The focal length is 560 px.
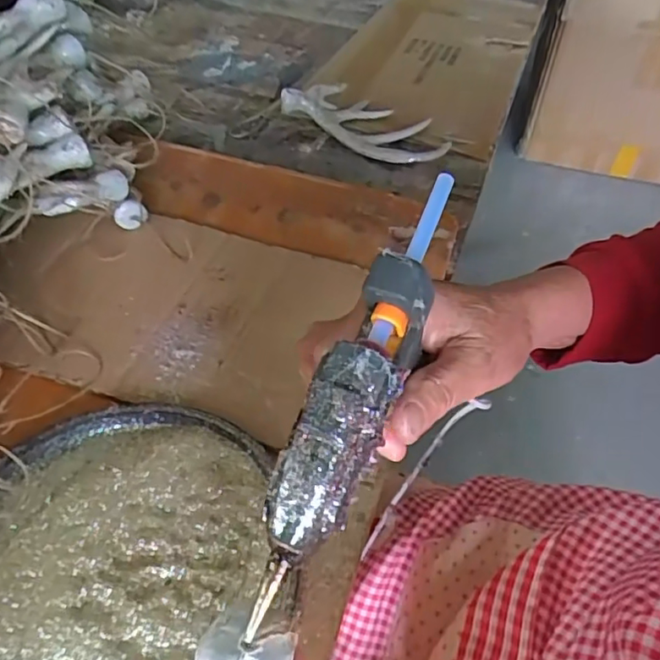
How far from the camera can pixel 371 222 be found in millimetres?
611

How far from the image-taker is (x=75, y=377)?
0.47 meters

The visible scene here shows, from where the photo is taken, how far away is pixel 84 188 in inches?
20.27

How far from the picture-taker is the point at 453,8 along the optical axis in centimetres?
111.3

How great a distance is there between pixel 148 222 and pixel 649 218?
1755mm

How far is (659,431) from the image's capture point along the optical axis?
1.09 metres

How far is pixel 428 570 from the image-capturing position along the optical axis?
1.548 feet

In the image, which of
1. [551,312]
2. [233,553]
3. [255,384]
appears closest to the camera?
[551,312]

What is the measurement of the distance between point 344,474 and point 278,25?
1053 millimetres

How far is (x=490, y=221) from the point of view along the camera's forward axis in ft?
5.22

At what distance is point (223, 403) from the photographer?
1.489ft

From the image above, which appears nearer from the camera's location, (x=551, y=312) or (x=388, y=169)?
(x=551, y=312)

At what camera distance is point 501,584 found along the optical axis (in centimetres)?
42.0

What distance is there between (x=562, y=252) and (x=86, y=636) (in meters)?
1.61

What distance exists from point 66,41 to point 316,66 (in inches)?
18.45

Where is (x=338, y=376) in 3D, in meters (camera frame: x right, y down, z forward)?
(0.003, 0.016, 0.196)

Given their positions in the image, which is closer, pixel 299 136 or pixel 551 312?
pixel 551 312

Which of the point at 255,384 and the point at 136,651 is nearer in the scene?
the point at 136,651

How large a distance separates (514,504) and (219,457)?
0.816 feet

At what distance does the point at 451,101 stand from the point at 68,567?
2.785 ft

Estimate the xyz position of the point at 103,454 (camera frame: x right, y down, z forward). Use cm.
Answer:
(-16.4, 9.0, 42.7)

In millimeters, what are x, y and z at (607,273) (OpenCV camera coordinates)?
(154, -31, 302)

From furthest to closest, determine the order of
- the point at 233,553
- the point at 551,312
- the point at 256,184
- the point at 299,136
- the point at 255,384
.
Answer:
the point at 299,136 > the point at 256,184 > the point at 255,384 > the point at 233,553 > the point at 551,312
